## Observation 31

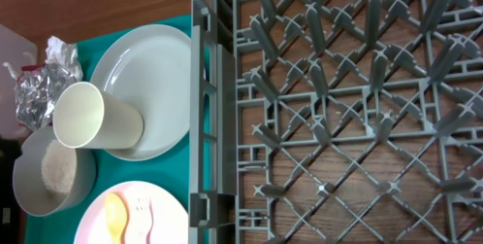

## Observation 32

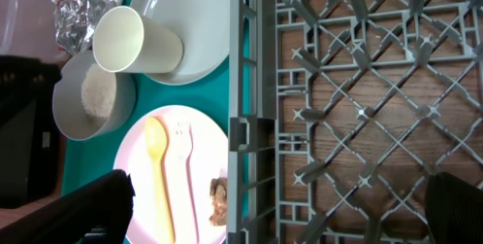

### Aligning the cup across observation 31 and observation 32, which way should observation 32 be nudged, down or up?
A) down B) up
A

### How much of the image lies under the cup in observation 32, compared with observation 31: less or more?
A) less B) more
B

